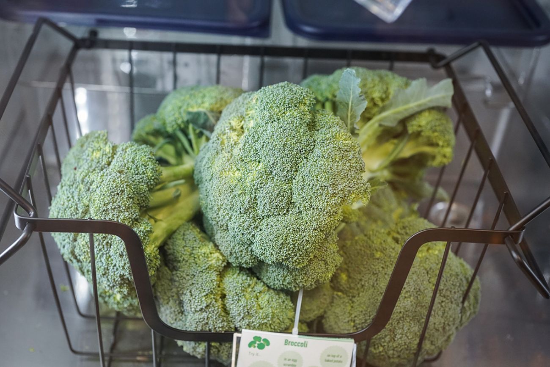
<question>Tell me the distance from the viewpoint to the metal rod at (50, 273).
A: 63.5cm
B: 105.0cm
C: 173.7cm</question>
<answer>A</answer>
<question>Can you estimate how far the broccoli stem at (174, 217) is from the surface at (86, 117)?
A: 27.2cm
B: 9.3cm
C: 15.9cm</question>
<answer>A</answer>
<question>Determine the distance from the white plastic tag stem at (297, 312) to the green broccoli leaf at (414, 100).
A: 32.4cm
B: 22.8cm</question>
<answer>B</answer>
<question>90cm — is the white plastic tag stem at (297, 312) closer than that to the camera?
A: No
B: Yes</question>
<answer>B</answer>
